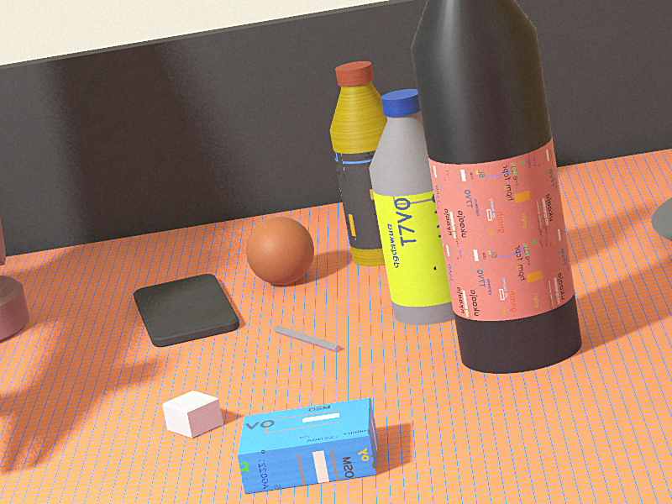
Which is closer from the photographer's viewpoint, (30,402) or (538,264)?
(538,264)

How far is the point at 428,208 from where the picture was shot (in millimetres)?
1674

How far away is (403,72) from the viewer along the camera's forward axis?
6.712ft

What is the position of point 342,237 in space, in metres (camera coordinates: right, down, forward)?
(0.006, -0.013, 1.961)

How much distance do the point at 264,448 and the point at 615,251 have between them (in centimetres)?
46.6

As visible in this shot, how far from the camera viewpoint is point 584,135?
81.21 inches

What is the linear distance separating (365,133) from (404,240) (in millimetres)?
172

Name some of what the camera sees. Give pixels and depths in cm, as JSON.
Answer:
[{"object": "bottle", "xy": [409, 215], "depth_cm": 167.6}, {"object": "phone", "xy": [185, 310], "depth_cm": 181.1}]

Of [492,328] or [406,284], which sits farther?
[406,284]

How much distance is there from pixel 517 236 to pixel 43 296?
554 mm

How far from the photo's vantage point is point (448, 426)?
1.498 m

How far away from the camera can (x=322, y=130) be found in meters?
2.062

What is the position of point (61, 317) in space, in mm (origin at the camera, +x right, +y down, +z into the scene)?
(-231, 55, 1878)

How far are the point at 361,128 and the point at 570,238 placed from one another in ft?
0.643

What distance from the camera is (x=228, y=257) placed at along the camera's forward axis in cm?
196.1

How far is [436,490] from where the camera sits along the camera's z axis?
1.399 metres

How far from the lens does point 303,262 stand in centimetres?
183.7

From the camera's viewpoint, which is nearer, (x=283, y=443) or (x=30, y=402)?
(x=283, y=443)
